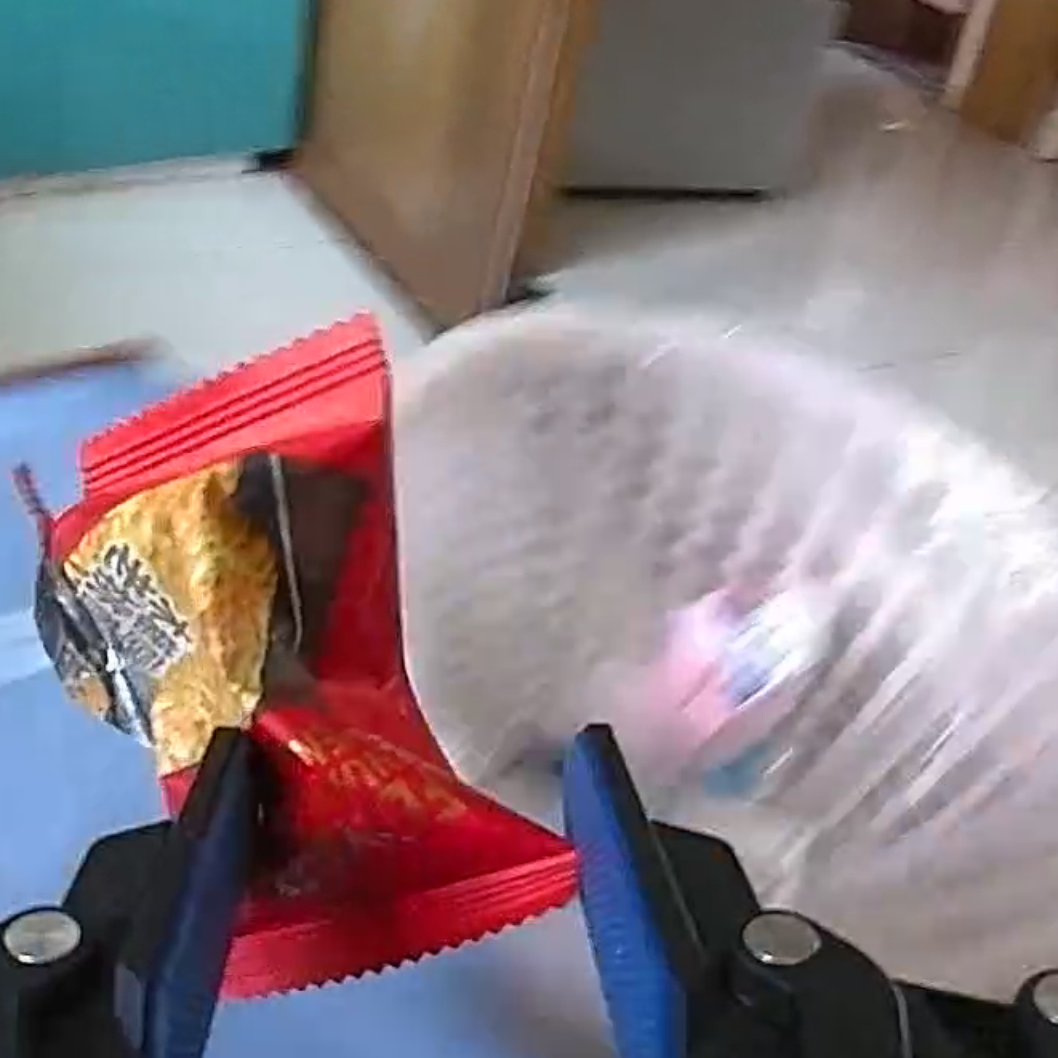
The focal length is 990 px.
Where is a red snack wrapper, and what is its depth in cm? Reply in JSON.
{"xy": [220, 581], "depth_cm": 12.0}
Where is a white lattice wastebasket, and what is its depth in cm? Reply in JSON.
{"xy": [967, 777], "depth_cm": 32.6}
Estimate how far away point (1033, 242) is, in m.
2.200
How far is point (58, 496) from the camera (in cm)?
30.8
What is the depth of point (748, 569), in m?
0.410
